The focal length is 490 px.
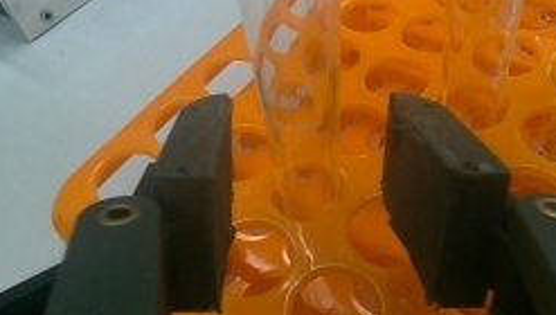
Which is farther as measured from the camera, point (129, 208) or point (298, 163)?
point (298, 163)

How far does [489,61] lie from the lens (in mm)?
114

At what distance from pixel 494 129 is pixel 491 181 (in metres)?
0.060

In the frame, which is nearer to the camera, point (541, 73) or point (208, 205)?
point (208, 205)

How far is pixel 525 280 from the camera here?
65 millimetres

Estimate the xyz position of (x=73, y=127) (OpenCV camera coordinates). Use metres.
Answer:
(-0.094, -0.014, 0.223)

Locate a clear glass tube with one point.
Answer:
[287,28]

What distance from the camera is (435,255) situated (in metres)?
0.078

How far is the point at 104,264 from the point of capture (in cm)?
6.2

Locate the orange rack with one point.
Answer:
[136, 165]

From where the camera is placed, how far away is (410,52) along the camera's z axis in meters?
0.147

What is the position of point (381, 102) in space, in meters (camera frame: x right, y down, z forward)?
(0.029, -0.015, 0.136)

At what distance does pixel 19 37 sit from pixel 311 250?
0.812 feet

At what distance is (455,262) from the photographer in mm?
76

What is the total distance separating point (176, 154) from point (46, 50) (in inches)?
8.85

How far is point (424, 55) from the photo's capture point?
0.477 ft

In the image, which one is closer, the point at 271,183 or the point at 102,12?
the point at 271,183

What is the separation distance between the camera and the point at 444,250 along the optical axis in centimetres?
7.6

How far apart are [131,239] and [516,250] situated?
53mm
